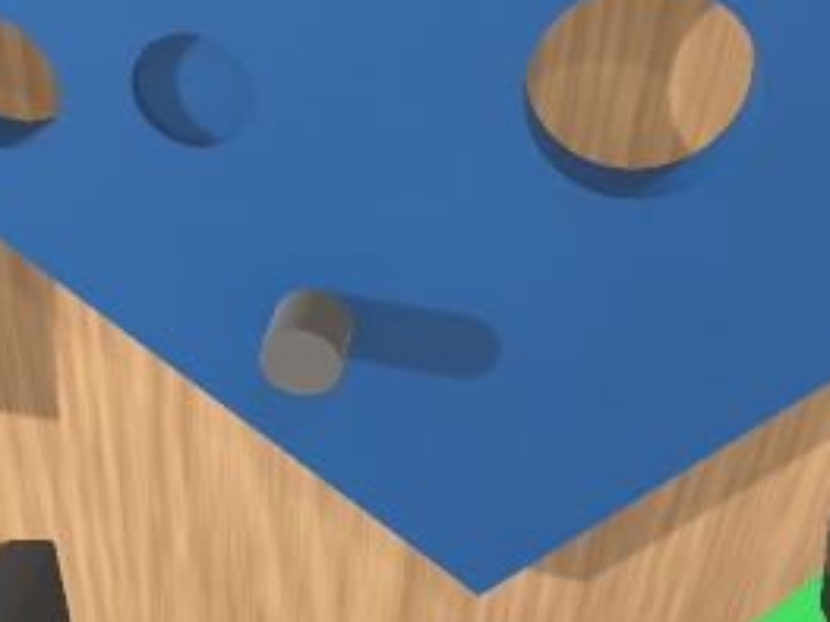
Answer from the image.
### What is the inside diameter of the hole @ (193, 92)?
0.025m

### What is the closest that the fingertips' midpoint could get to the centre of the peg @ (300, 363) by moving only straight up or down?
0.053m

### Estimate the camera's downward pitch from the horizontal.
53 deg

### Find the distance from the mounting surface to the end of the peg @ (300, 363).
0.015m

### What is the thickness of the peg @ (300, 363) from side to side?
0.018m

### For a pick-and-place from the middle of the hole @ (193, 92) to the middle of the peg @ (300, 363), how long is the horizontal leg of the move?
0.060m

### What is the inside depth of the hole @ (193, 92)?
0.004m

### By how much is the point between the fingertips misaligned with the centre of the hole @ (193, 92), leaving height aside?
0.064m

